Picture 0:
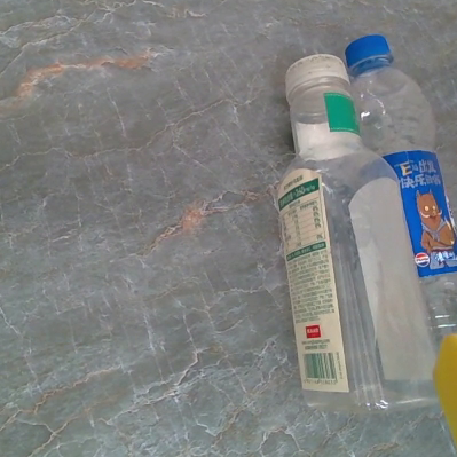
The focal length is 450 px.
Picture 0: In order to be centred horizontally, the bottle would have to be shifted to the left.
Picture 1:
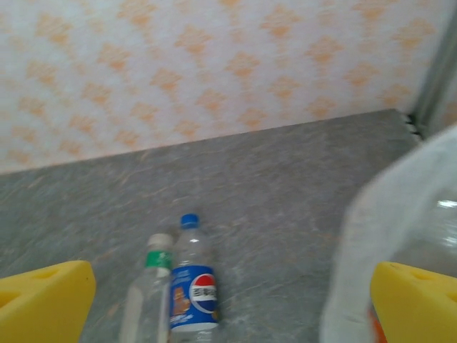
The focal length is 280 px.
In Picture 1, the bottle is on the left.
